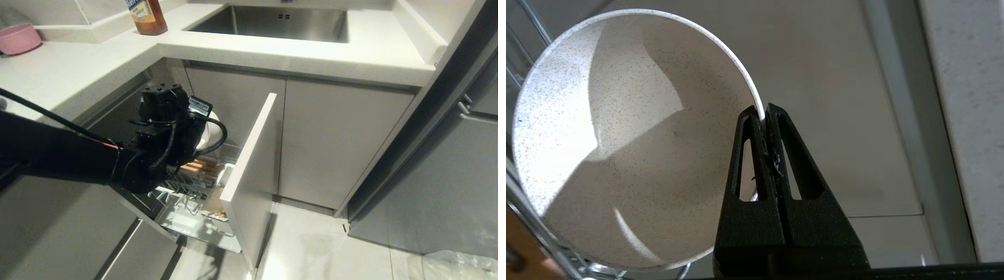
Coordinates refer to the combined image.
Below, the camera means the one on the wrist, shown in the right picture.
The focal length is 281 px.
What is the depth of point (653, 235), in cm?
15.9
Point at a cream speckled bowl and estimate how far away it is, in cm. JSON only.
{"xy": [634, 142], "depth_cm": 18.5}
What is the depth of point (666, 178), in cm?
18.2
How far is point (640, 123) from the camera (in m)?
0.183
